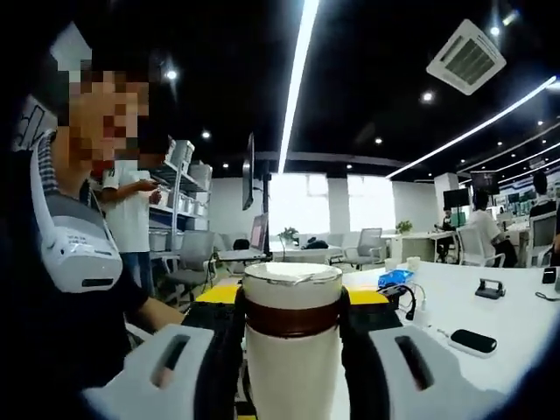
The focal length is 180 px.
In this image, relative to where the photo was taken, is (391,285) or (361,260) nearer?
(391,285)

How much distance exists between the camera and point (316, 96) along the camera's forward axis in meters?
2.438

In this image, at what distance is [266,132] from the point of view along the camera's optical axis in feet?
10.996

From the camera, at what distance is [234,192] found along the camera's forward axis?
15.398 ft

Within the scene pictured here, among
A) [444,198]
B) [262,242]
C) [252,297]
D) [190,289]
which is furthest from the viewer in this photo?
[444,198]

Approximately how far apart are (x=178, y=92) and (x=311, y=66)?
196.4cm

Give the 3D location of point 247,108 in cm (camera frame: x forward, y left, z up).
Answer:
(266.9, 66.8, 158.6)

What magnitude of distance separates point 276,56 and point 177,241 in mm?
2588

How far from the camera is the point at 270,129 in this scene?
3.269 meters

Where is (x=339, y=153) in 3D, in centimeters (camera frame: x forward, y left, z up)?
(421.6, -124.6, 126.9)

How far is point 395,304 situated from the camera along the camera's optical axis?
40.9 cm

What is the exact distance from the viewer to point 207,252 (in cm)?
191.3

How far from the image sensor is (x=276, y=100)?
250.3 cm

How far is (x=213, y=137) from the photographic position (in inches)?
133.18

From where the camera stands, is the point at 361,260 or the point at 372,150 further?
the point at 372,150

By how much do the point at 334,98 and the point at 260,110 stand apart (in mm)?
1211

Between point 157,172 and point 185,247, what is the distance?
3.451ft
